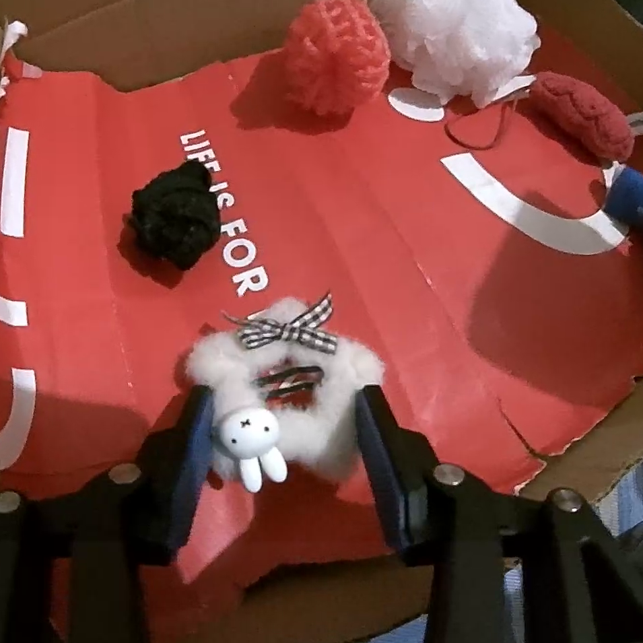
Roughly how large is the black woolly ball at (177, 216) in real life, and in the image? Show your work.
Actual span ~ 3.3 cm
Endpoints: (158, 175), (198, 259)
Apparent span = sqrt((198 - 158)**2 + (259 - 175)**2) = 93 px
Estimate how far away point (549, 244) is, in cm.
15.8
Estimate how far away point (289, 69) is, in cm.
16.7
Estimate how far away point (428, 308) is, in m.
0.15
